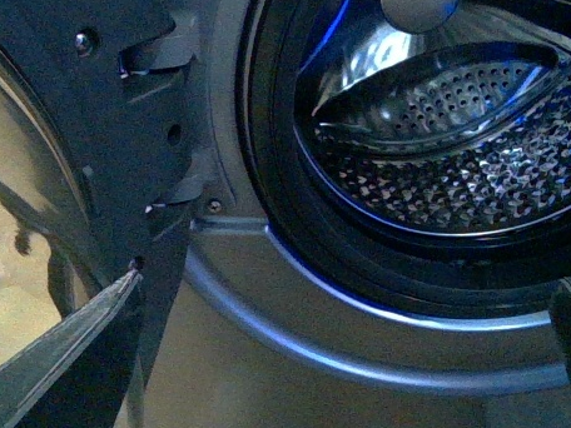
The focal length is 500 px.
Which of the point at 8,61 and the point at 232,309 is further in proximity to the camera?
the point at 232,309

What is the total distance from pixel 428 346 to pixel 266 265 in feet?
0.553

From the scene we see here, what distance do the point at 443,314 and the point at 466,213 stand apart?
0.133 m

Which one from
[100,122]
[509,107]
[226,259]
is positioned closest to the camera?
[100,122]

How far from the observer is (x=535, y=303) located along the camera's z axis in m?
0.430

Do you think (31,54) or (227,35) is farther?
(227,35)

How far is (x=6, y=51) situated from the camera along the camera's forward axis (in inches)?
6.70

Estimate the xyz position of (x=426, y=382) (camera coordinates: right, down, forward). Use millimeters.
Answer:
(125, 150, 445)

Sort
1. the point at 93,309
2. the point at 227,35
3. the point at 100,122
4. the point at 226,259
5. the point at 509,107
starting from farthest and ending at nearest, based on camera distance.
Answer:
the point at 509,107, the point at 226,259, the point at 227,35, the point at 100,122, the point at 93,309

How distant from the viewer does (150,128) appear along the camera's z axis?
10.22 inches

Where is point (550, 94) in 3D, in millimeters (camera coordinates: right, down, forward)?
(349, -157, 642)

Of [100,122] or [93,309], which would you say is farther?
[100,122]

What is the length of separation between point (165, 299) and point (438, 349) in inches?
9.81

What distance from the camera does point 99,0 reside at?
0.205m

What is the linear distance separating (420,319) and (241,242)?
172 millimetres

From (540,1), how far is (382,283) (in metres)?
0.505

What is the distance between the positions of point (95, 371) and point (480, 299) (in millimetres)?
408

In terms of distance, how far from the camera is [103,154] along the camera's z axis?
0.751 ft

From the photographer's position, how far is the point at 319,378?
1.460 ft

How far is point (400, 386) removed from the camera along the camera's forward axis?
1.449 ft

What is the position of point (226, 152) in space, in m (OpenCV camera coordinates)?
(-0.038, -0.040, 0.325)

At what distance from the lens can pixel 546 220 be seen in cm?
49.5

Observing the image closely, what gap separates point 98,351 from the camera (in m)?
0.081
